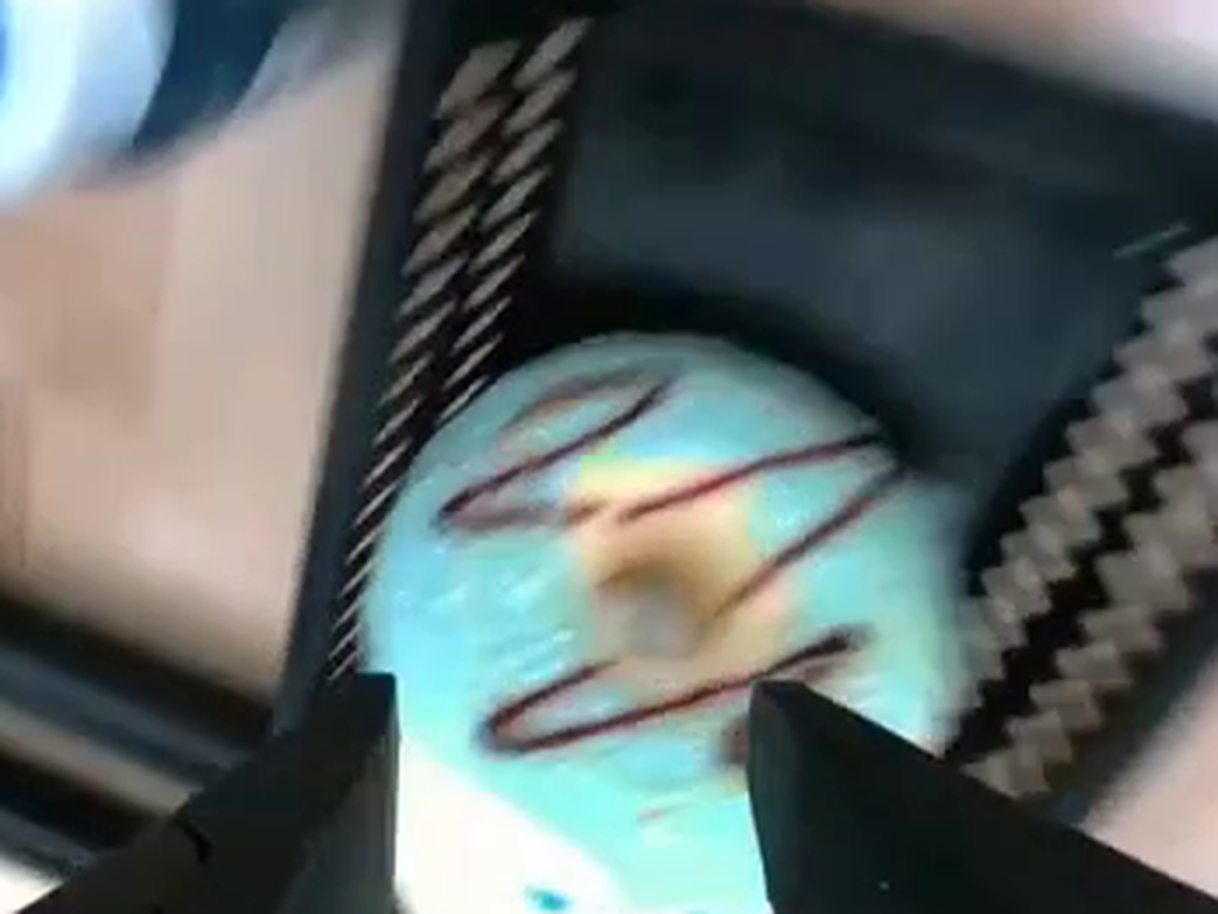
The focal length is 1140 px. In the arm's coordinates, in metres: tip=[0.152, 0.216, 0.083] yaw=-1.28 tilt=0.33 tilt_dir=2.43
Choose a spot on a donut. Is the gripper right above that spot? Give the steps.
Donut: at (666, 541)
Where the gripper would land: (660, 487)
Gap right in the picture ≈ 0.001 m
Gap up in the picture ≈ -0.007 m
Picture right, in the arm's axes = (cos(yaw), sin(yaw)) = (cos(-1.28), sin(-1.28)) = (0.287, -0.958)
Picture up, in the arm's axes = (-sin(yaw), cos(yaw)) = (0.958, 0.287)
Move = gap right * picture right + gap up * picture up = 0.001 * (0.287, -0.958) + (-0.007) * (0.958, 0.287) = (-0.006, -0.003) m
Target = tip + move = (0.152, 0.216) + (-0.006, -0.003) = (0.146, 0.213) m
Length of the move = sqrt((-0.006)^2 + (-0.003)^2) = 0.007 m
Lined up (within 0.02 m)? 0.007 < 0.02, so yes
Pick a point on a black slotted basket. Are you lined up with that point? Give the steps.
Black slotted basket: at (1093, 281)
Where the gripper would land: (660, 487)
Gap right in the picture ≈ 0.054 m
Gap up in the picture ≈ 0.019 m
Picture right, in the arm's axes = (cos(yaw), sin(yaw)) = (cos(-1.28), sin(-1.28)) = (0.287, -0.958)
Picture up, in the arm's axes = (-sin(yaw), cos(yaw)) = (0.958, 0.287)
Move = gap right * picture right + gap up * picture up = 0.054 * (0.287, -0.958) + 0.019 * (0.958, 0.287) = (0.034, -0.046) m
Target = tip + move = (0.152, 0.216) + (0.034, -0.046) = (0.186, 0.170) m
Length of the move = sqrt(0.034^2 + (-0.046)^2) = 0.057 m
Lined up (within 0.02 m)? 0.057 >= 0.02, so no
